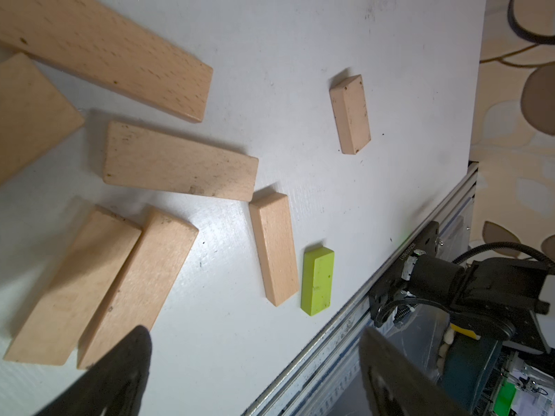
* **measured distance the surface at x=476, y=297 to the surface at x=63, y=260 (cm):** 38.6
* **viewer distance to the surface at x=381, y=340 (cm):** 8.8
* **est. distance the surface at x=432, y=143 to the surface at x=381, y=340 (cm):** 35.9
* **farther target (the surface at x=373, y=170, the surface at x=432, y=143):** surface at x=432, y=143
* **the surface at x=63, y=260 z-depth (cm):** 10.1
